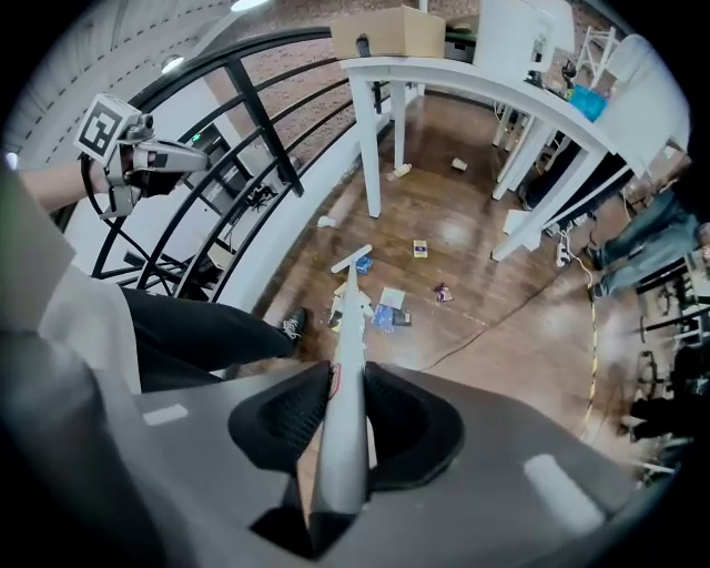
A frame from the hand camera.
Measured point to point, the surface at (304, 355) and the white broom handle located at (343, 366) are 742mm apart.
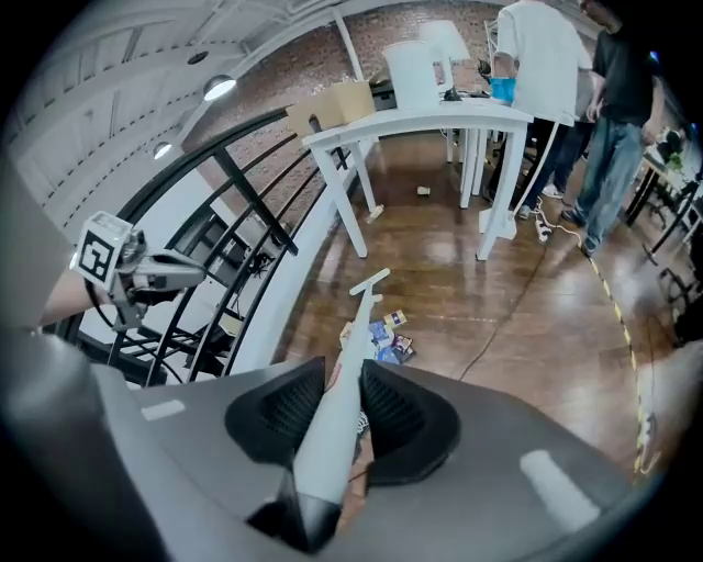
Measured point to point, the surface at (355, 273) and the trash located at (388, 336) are 443mm apart.
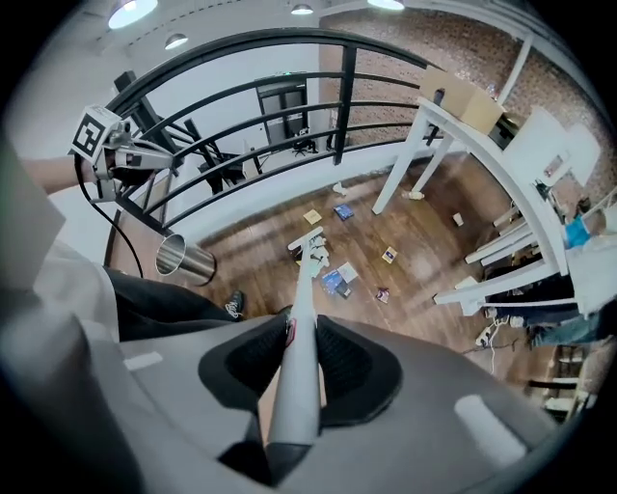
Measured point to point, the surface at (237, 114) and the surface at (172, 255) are 5316mm apart.
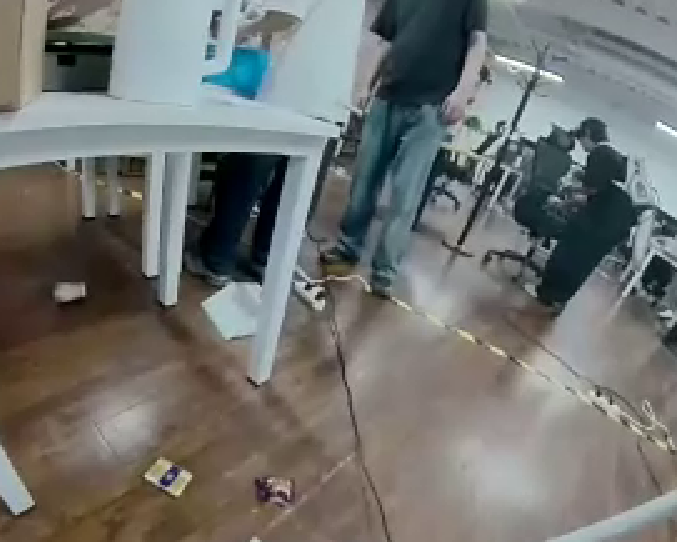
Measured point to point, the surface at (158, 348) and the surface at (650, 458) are 2238mm apart.
